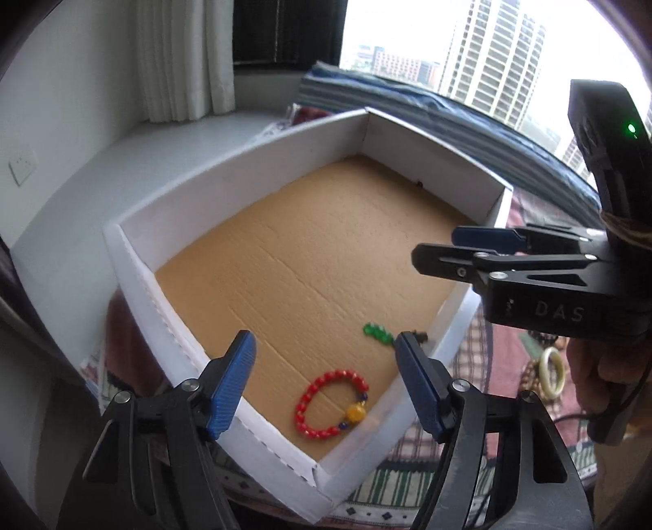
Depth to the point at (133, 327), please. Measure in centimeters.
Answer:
22.4
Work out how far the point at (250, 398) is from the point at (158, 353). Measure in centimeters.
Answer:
11.0
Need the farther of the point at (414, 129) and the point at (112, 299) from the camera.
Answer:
point at (414, 129)
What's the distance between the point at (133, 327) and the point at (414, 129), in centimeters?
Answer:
52.1
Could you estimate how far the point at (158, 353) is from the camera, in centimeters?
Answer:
12.8
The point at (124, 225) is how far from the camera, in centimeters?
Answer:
19.0
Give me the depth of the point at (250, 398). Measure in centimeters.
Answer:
20.6
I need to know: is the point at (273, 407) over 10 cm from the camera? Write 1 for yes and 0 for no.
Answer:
1
